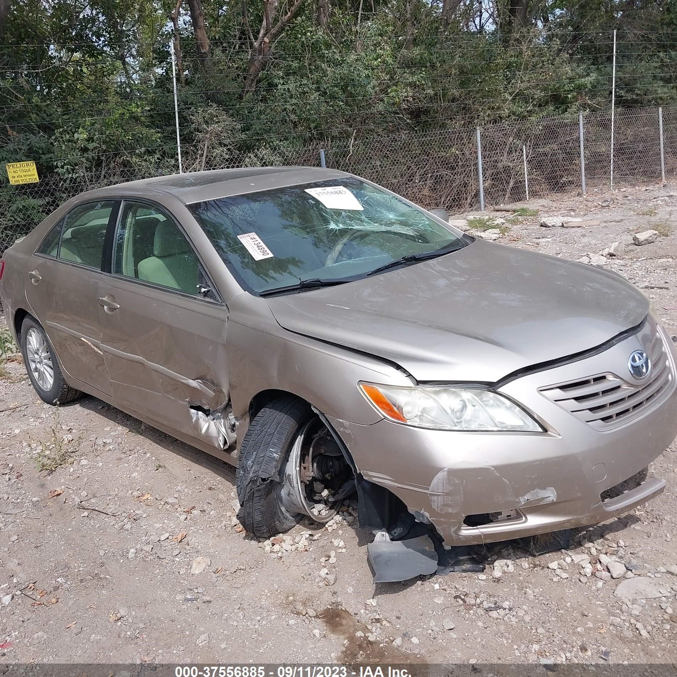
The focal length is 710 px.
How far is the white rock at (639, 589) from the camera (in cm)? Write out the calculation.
Opposite edges: (614, 593), (670, 590)
Real span ≈ 22.5 cm
Span in pixels = sqrt((670 - 614)^2 + (593 - 590)^2) = 56 px
Depth = focal length * real span / span in pixels = 710 * 22.5 / 56 = 285.3 cm
